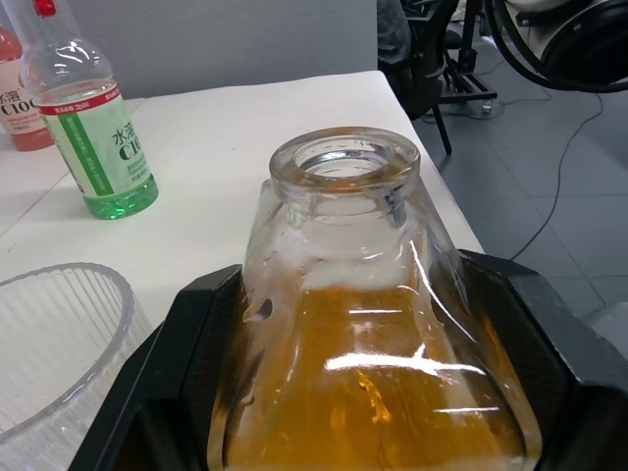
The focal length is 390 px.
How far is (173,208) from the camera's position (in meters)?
0.35

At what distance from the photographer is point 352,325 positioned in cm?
7.9

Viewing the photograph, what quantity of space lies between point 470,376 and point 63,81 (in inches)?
12.99

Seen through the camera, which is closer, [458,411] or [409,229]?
[458,411]

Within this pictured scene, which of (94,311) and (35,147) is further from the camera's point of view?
(35,147)

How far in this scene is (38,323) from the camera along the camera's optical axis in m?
0.14

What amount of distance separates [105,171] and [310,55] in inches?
18.05

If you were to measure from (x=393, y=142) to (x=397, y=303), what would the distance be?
0.131 ft

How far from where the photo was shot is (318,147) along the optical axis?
0.10 meters

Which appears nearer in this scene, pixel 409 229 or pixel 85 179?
pixel 409 229

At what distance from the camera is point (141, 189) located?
34.5 centimetres

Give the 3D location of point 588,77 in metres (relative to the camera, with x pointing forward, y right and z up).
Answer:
(0.251, 0.182, 0.104)

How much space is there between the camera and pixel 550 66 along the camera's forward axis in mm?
257

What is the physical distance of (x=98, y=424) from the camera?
0.06 metres

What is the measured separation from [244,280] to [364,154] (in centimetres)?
4.3

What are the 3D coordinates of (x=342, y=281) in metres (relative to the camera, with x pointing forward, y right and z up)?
(0.085, 0.007, -0.010)

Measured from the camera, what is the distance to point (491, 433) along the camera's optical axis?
6.5cm

